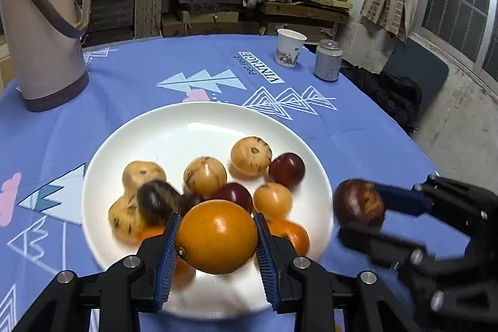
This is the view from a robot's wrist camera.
Cropping in from just one edge, from which edge, bottom or top, would the paper cup near 289,49 survive longer than the orange fruit near 217,237? Format: JSON
Answer: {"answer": "bottom"}
Seen from the camera, which direction should I sweep my arm to get from the can near 327,60 over to the orange fruit near 217,237: left or right? Format: JSON
Answer: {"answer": "left"}
A robot ignoring depth compares the image sizes of the orange fruit near 217,237 and the paper cup near 289,49. Would it underestimate or overestimate the true size of the paper cup near 289,49 relative to the orange fruit near 217,237? Format: JSON
Answer: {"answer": "underestimate"}
Does a push to the right in the image carry the can near 327,60 toward or away from the orange fruit near 217,237? Format: JSON
Answer: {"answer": "away from"}
